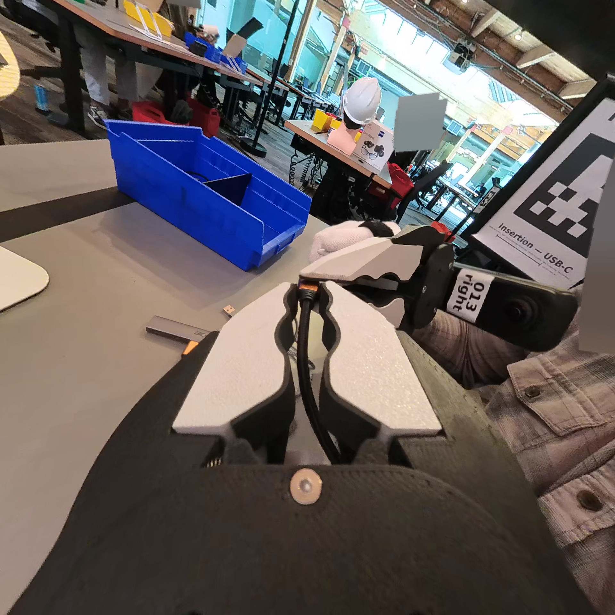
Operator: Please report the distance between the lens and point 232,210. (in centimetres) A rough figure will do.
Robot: It's about 37 centimetres away.
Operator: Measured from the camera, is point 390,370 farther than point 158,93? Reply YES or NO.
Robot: NO
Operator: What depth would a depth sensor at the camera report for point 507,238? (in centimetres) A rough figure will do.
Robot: I'd say 55 centimetres.
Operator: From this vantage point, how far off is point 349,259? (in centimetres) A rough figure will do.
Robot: It's roughly 14 centimetres from the lens.
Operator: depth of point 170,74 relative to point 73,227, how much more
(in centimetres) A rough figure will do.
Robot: I'd say 209 centimetres.
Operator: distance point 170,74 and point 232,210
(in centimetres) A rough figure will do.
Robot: About 314 centimetres apart.
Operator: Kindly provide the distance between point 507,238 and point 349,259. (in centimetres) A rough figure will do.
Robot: It comes to 58 centimetres.
